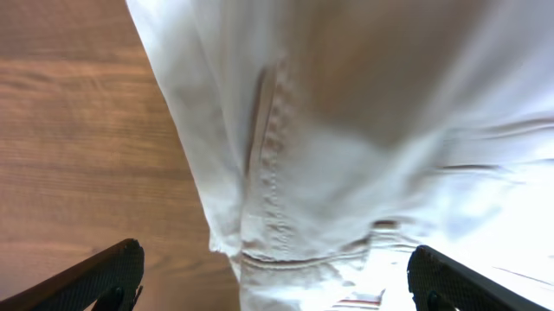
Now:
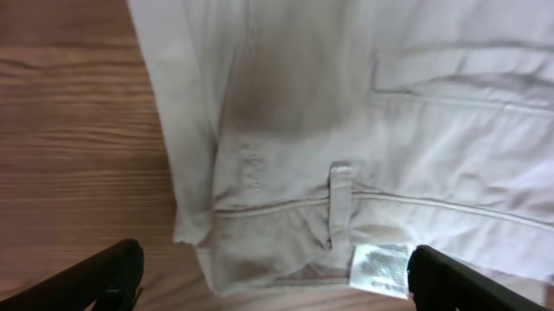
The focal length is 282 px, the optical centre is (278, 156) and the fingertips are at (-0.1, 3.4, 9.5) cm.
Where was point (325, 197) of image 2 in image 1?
[361, 252]
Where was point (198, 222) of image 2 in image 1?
[230, 242]
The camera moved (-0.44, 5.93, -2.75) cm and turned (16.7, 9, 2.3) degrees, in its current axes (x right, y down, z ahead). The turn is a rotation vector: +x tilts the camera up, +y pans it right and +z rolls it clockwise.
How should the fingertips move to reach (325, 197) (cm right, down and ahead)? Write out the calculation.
In image 1: (361, 252)
Lens distortion: small
With the camera's turn undone = (361, 252) rotated by (-16.7, -9, -2.3) degrees = (329, 348)
Shift in y = 348 - 197 = 151 px
Pixels from centre = 348 - 156 = 192 px
Depth = (focal length · move down - pixels from centre · move ahead) / shift = (282 · 5.93 - 192 · (-2.75)) / 151 = (1672.26 - (-528)) / 151 = 2200.26 / 151 = 14.6 cm
Right of the camera = (x - centre x) · depth / focal length = (325 - 278) · 14.6 / 282 = 2.4 cm
Down from the camera = (y - centre y) · depth / focal length = (197 - 156) · 14.6 / 282 = 2.1 cm
From the fingertips = (right, down, depth) - fingertips = (2.4, 2.1, 14.6) - (-0.1, 3.4, 9.5) = (2.5, -1.3, 5.1) cm
Between the fingers? no
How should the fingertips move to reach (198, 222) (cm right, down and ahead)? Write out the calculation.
In image 1: (230, 242)
Lens distortion: small
With the camera's turn undone = (230, 242) rotated by (-16.7, -9, -2.3) degrees = (177, 354)
Shift in y = 354 - 222 = 132 px
Pixels from centre = 354 - 156 = 198 px
Depth = (focal length · move down - pixels from centre · move ahead) / shift = (282 · 5.93 - 198 · (-2.75)) / 132 = (1672.26 - (-544.5)) / 132 = 2216.76 / 132 = 16.8 cm
Right of the camera = (x - centre x) · depth / focal length = (198 - 278) · 16.8 / 282 = -4.8 cm
Down from the camera = (y - centre y) · depth / focal length = (222 - 156) · 16.8 / 282 = 3.9 cm
From the fingertips = (right, down, depth) - fingertips = (-4.8, 3.9, 16.8) - (-0.1, 3.4, 9.5) = (-4.7, 0.5, 7.3) cm
Between the fingers? no
